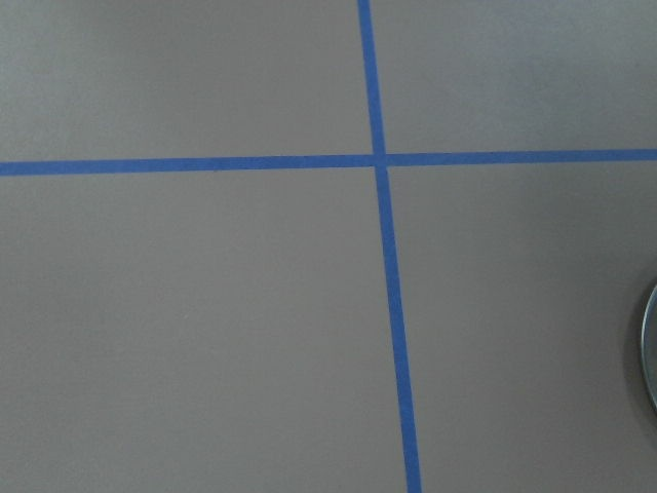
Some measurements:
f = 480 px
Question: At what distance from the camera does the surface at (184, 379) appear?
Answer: 320 millimetres.

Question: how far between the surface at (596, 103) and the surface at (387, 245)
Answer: 222 millimetres.

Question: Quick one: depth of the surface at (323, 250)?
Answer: 348 millimetres.

